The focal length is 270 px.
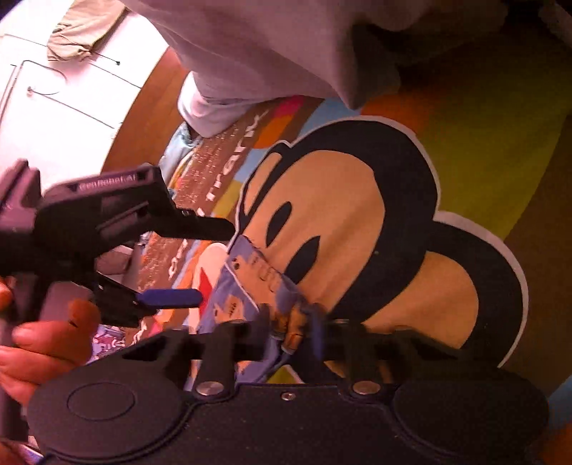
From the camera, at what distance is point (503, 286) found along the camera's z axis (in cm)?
7.8

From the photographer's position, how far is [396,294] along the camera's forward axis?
118mm

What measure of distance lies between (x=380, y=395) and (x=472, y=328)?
60 millimetres

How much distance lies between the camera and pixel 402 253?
0.125 metres

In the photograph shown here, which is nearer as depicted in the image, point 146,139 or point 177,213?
point 177,213

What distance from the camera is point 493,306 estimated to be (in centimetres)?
7.9

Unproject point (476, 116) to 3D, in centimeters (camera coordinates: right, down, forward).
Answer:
(10.2, -7.1, 10.7)

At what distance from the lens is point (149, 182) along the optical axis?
12.3 cm

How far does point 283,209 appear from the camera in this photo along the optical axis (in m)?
0.249

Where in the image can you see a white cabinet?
(64, 117)

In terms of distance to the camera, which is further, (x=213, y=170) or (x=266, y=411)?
(x=213, y=170)

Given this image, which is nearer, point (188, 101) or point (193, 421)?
point (193, 421)

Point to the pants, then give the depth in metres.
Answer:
[250, 283], 0.210 metres

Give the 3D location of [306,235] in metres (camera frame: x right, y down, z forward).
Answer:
(0.014, -0.009, 0.202)

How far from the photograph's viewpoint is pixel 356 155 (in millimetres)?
185

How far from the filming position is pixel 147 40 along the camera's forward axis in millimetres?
1276

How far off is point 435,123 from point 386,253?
0.086 meters

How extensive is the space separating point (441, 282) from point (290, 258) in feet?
0.412
